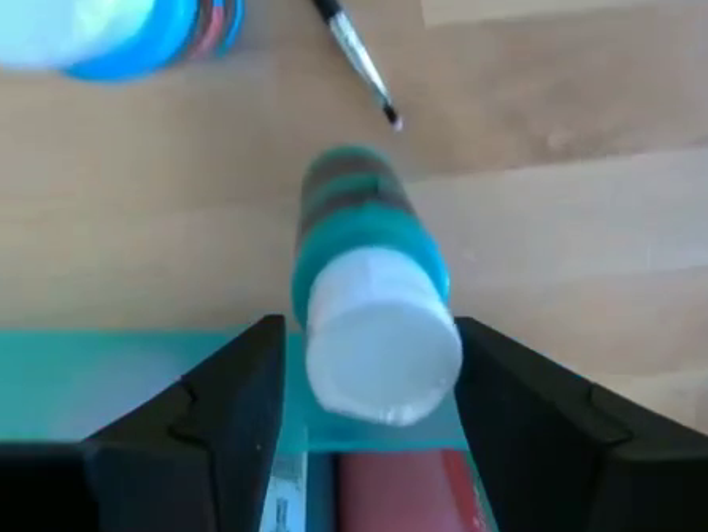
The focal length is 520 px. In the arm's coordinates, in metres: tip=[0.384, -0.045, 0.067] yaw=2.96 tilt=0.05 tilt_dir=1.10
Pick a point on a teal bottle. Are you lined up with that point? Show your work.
Teal bottle: pixel (365, 292)
Where the gripper would land: (374, 338)
Gap right in the picture ≈ -0.004 m
Gap up in the picture ≈ 0.020 m
Picture right, in the arm's axes = (cos(yaw), sin(yaw)) = (cos(2.96), sin(2.96)) = (-0.984, 0.181)
Picture up, in the arm's axes = (-sin(yaw), cos(yaw)) = (-0.181, -0.984)
Move = gap right × picture right + gap up × picture up = -0.004 × (-0.984, 0.181) + 0.020 × (-0.181, -0.984) = (0.000, -0.020) m
Target = tip + move = (0.384, -0.045) + (0.000, -0.020) = (0.384, -0.065) m
Length of the move = √(0.000² + (-0.020)²) = 0.02000 m
Lined up (within 0.02 m)? 0.02000 ≥ 0.02, so no
